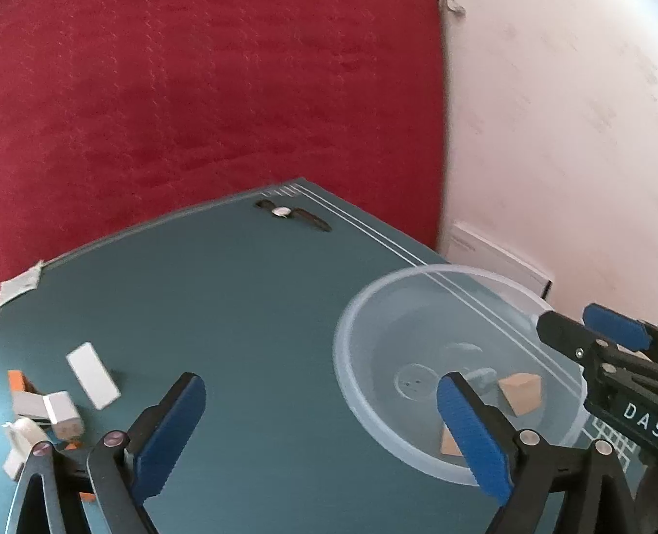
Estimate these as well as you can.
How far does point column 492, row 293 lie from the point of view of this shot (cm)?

28.8 centimetres

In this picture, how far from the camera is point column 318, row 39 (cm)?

54.6 centimetres

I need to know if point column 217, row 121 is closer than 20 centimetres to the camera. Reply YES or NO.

NO

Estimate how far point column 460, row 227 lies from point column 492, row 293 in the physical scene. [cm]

72.0 centimetres

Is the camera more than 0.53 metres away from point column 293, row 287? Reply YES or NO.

NO

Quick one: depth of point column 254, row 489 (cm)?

15.1 centimetres

